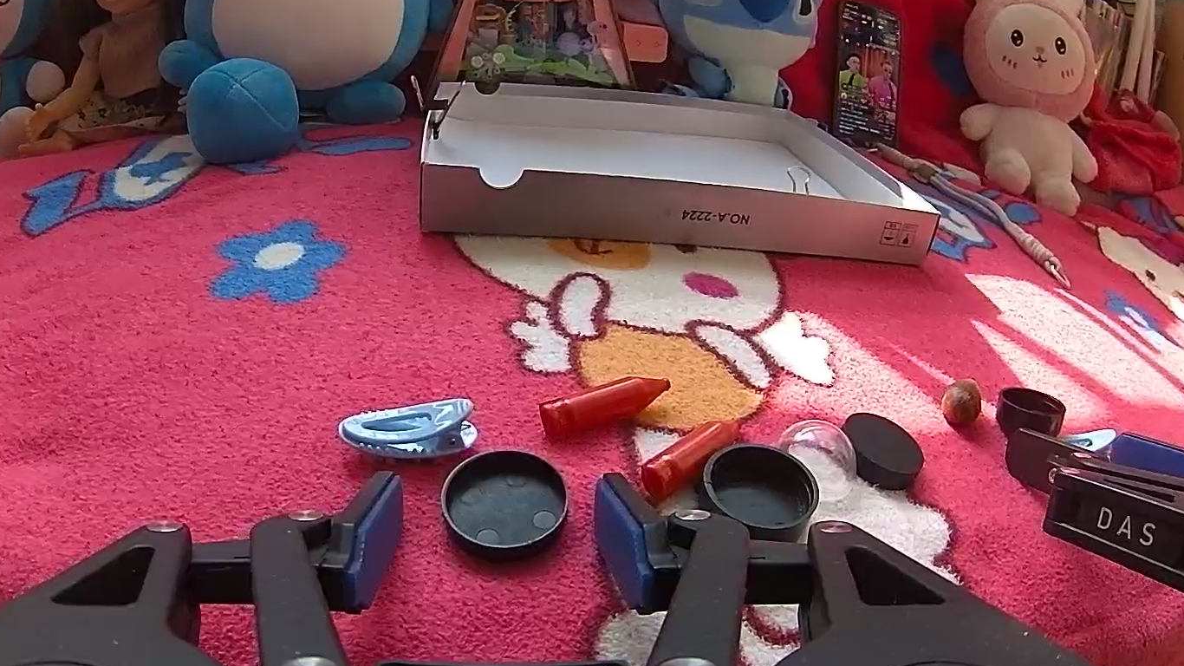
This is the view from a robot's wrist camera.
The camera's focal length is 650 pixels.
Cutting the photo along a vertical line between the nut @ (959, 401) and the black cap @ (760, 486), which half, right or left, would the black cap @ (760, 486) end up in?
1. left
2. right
1. left
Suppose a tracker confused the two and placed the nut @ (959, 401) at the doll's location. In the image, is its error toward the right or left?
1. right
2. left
2. left
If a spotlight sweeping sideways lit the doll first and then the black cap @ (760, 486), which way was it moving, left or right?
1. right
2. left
1. right
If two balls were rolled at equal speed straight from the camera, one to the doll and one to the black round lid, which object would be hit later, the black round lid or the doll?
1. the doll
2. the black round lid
1. the doll
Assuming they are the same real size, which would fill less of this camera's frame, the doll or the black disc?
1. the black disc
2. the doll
2. the doll
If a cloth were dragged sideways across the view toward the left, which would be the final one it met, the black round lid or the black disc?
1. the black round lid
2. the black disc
1. the black round lid
